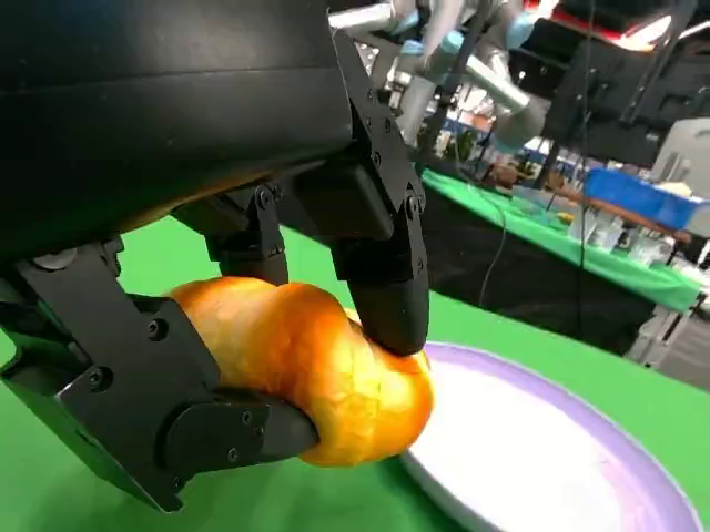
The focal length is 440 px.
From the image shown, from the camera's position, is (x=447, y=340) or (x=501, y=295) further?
(x=501, y=295)

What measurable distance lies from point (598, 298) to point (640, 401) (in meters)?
0.569

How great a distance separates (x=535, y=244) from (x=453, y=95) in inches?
14.14

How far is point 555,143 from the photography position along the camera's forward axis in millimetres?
2362

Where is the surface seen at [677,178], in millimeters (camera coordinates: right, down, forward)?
(1018, -287, 1390)

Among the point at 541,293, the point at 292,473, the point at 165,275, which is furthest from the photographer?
the point at 541,293

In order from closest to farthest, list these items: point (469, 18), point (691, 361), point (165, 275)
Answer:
point (165, 275), point (469, 18), point (691, 361)

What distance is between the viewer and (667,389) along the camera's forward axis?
1.659ft

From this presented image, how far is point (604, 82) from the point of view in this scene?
2.190 metres

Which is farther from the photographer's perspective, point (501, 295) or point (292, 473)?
point (501, 295)

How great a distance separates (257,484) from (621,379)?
44.6cm

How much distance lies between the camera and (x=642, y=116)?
207.2cm

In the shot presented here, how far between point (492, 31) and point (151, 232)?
64.89 inches

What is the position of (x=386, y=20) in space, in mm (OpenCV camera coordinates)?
(99, -964, 1683)

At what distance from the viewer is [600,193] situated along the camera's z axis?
1.046 metres

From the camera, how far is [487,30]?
1.670 meters

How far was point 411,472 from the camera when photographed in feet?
0.724

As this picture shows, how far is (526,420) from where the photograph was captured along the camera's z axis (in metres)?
0.324

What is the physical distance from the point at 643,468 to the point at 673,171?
57.53 inches

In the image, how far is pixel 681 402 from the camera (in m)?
0.483

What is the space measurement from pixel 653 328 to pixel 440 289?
47.6 cm

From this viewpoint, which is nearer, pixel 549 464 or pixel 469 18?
pixel 549 464

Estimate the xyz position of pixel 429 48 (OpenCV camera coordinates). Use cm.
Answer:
(24.2, -77.6, 152.9)
